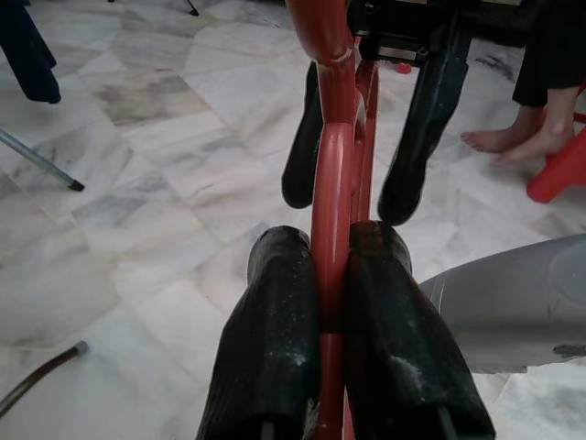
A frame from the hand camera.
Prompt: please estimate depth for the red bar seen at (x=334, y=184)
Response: Close to 8.3 cm.

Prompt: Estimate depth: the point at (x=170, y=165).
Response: Maybe 113.4 cm.

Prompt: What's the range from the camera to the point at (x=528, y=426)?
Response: Somewhere near 79.3 cm.

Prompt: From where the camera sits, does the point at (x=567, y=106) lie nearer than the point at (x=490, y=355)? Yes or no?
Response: no

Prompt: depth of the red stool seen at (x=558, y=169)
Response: 110.7 cm or so.

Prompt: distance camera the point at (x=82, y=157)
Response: Close to 113.6 cm.

